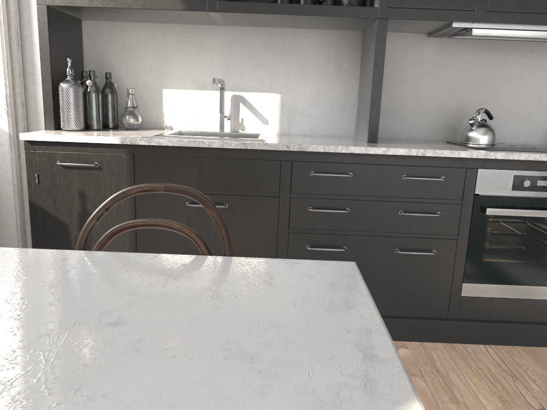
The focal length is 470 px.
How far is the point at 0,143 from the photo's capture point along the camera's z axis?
2.64m

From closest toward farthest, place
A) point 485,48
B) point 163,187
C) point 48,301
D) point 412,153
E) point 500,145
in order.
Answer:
point 48,301
point 163,187
point 412,153
point 500,145
point 485,48

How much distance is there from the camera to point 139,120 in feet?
8.49

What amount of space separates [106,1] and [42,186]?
910mm

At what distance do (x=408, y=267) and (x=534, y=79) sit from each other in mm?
1351

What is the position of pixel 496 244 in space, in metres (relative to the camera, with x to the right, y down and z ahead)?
(1.05, 0.17, 2.24)

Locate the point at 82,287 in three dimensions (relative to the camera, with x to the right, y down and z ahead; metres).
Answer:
(-0.35, 0.14, 0.88)

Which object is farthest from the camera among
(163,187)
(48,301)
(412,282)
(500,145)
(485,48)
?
(485,48)

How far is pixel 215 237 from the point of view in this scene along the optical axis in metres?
2.25

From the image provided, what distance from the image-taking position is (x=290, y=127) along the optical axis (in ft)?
8.97

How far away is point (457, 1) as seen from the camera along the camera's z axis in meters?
2.19

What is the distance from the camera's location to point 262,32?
103 inches

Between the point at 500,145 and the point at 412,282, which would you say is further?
the point at 500,145

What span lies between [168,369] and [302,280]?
1.28 ft

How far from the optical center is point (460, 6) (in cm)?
220

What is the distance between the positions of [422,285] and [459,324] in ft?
0.91

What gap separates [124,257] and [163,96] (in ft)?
6.04

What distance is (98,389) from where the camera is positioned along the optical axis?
0.57 metres

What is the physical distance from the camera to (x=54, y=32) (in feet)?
7.55

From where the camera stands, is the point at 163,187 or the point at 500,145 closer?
the point at 163,187

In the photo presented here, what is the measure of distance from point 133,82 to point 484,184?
6.35 feet

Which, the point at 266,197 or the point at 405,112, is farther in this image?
the point at 405,112

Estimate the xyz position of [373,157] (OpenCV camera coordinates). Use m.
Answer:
(0.46, -0.23, 2.16)
